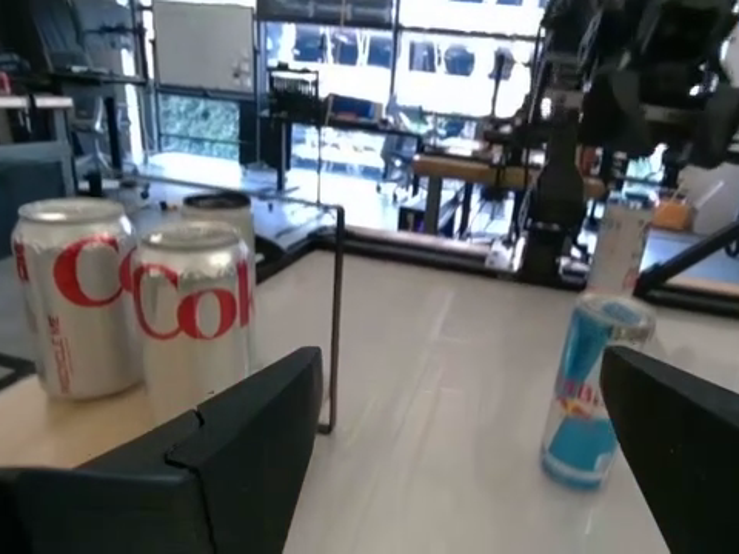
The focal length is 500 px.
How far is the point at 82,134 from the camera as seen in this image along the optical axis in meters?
3.81

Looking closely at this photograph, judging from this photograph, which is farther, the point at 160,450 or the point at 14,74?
the point at 14,74

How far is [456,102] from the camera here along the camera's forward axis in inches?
146.44

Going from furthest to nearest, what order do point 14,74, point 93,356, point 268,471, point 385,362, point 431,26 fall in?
point 431,26
point 14,74
point 385,362
point 93,356
point 268,471

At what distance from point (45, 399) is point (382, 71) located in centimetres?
390.1

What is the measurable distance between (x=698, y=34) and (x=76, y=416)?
0.51 m

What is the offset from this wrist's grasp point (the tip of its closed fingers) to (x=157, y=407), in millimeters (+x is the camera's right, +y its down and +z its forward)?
(-148, 59, 205)

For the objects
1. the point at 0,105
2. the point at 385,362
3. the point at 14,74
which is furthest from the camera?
the point at 14,74

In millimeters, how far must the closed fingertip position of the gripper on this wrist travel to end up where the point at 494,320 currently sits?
528

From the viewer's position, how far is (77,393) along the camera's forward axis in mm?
341

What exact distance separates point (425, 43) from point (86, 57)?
235.3 cm

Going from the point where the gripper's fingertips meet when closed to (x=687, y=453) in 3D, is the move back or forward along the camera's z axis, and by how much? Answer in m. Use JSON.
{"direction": "back", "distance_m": 0.035}

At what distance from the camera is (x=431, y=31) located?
11.985 ft

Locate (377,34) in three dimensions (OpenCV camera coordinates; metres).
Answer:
(0.071, -1.820, 3.752)

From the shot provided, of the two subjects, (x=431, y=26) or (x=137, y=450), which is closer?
(x=137, y=450)

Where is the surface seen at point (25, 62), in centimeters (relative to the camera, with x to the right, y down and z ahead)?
(-208.1, -130.6, 322.2)

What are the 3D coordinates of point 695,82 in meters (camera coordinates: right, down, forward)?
(0.247, -0.148, 0.355)

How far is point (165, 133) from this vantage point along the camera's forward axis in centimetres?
435.0

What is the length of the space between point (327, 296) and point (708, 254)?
1.734 feet

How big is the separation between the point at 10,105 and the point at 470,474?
335.6cm

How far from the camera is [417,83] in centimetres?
376.9

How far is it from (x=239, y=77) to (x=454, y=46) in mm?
1721

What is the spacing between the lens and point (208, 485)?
6.3 cm

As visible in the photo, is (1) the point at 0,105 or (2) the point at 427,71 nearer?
(1) the point at 0,105

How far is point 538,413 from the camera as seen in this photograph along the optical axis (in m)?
0.44

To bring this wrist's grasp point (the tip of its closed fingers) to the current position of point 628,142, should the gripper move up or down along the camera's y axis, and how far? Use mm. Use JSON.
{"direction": "up", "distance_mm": 120}

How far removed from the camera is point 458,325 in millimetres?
597
